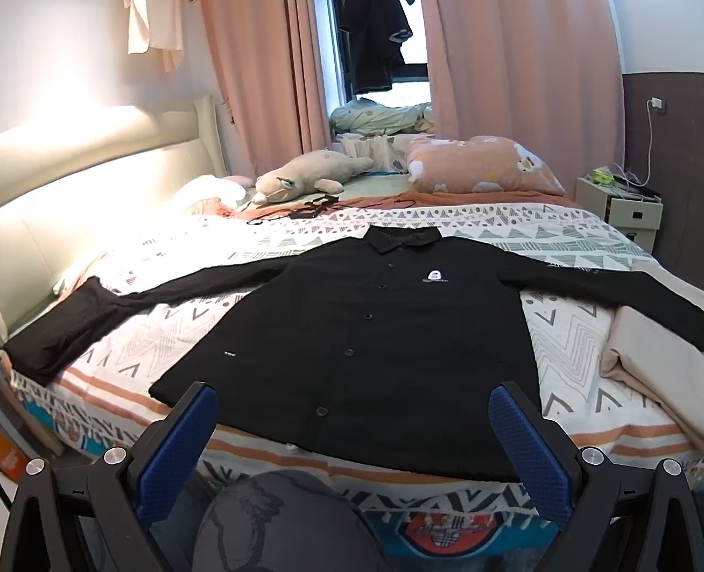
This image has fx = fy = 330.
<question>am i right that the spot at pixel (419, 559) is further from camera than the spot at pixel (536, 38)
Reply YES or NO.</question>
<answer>NO.</answer>
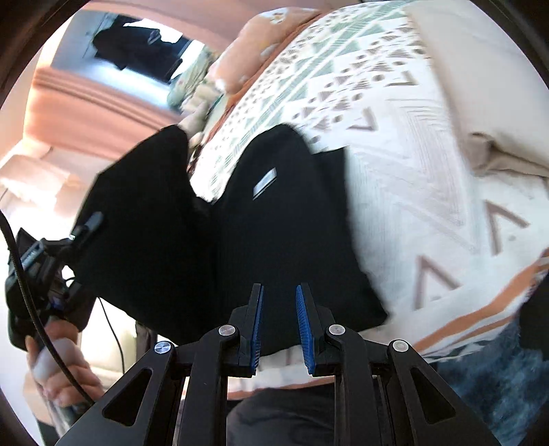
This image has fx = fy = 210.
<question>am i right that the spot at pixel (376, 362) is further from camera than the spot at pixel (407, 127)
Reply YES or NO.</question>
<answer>NO.</answer>
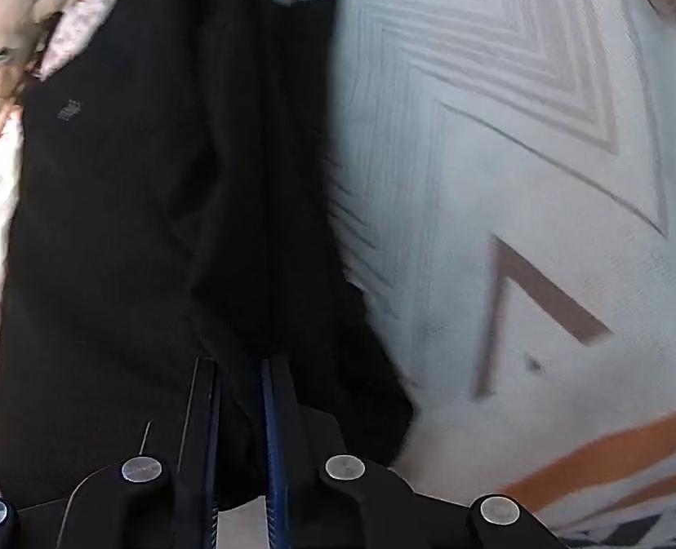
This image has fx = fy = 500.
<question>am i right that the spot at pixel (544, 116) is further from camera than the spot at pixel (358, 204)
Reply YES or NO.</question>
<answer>NO.</answer>
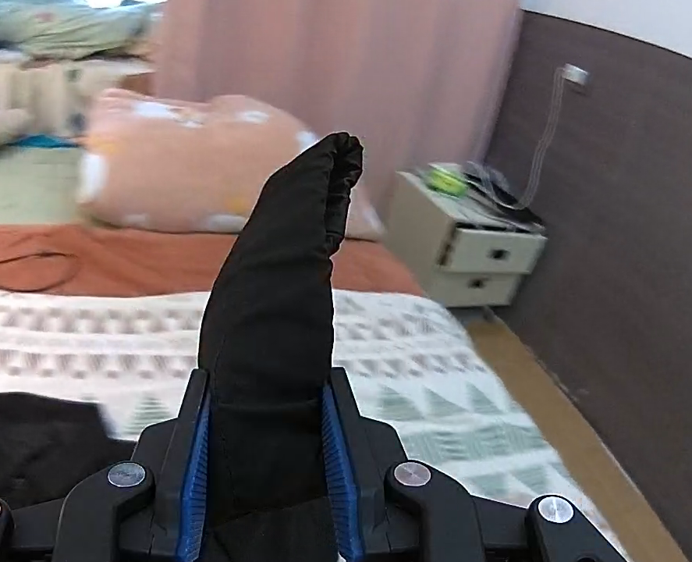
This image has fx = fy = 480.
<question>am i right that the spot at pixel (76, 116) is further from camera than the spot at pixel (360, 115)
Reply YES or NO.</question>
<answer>NO.</answer>
